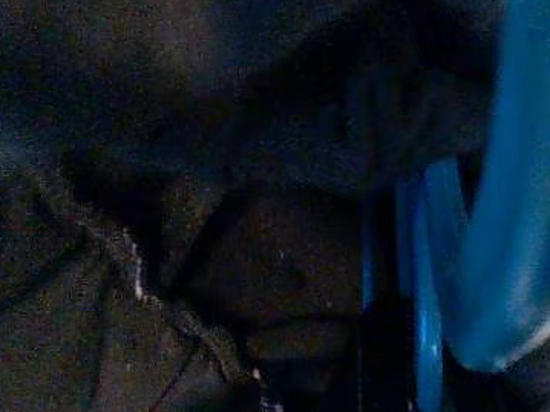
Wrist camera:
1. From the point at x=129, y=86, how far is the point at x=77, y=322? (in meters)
0.049 meters
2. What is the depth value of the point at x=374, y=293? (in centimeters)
8.6 centimeters
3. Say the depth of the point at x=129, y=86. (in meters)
0.069 meters
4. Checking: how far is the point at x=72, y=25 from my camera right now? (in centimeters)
6.8 centimeters
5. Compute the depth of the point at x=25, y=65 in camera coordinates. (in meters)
0.068 meters
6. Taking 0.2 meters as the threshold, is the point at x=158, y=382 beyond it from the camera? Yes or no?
no
